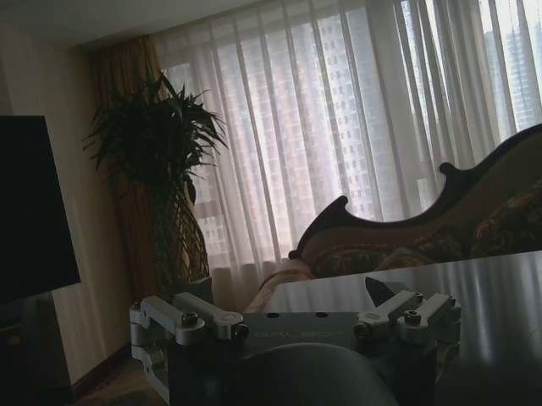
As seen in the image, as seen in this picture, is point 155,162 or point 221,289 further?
point 221,289

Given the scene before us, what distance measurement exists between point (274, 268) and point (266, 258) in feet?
0.323

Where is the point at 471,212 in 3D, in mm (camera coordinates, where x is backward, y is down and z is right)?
(-1613, 30, 973)

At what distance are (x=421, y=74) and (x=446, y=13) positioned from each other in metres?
0.416

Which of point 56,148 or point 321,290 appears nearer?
point 321,290

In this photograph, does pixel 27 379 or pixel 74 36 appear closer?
pixel 27 379

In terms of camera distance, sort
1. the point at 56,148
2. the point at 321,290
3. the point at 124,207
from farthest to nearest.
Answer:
the point at 124,207
the point at 56,148
the point at 321,290

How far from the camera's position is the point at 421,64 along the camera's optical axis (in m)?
2.204

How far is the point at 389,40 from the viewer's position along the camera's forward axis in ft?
7.300

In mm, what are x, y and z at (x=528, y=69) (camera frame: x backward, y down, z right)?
(-2099, -870, 1628)

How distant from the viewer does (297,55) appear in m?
2.343

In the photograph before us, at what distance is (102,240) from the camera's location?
2.336 meters

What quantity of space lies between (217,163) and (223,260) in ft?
2.425

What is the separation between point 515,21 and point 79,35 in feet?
9.160

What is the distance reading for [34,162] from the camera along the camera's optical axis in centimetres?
170.7

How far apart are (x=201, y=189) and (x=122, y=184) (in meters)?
0.593

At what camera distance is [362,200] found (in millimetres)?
2326

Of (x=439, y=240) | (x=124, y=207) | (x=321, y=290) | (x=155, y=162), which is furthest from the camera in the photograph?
(x=124, y=207)

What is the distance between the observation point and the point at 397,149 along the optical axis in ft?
7.421

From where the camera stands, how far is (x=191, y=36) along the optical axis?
2.483 metres

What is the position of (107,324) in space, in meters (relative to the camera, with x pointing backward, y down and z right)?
(-2.269, 0.810, -1.123)

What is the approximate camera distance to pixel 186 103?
1.845m

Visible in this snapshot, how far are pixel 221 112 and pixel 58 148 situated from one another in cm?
109.7
